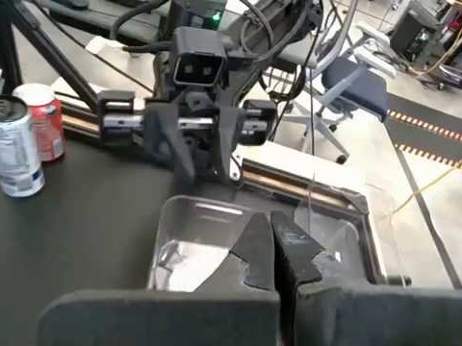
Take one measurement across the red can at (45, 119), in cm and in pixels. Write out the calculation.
Actual span ≈ 12.8 cm
Edge pixels: (29, 83), (61, 155)
Span in the image = √((61 − 29)² + (155 − 83)²) = 79 px
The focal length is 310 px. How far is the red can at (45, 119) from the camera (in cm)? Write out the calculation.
Depth = focal length × actual span / span in the image = 310 × 12.8 / 79 = 50.2 cm
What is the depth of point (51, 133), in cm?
49.8
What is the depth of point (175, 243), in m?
0.510
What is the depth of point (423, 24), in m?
4.020
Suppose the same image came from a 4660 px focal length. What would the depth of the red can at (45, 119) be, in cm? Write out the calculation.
Depth = focal length × actual span / span in the image = 4660 × 12.8 / 79 = 755.0 cm
